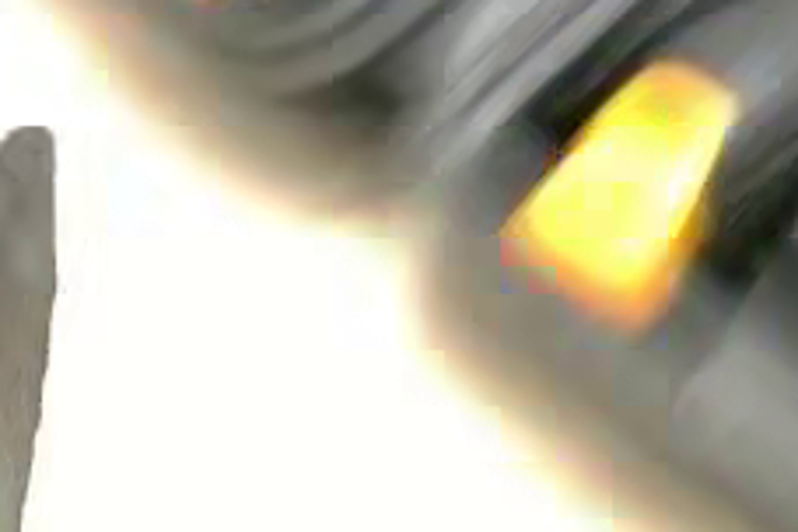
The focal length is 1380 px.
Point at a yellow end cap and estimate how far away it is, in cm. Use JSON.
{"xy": [610, 225], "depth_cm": 14.8}
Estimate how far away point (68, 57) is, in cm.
17.9
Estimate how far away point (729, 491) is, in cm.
14.3
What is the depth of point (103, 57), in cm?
18.0
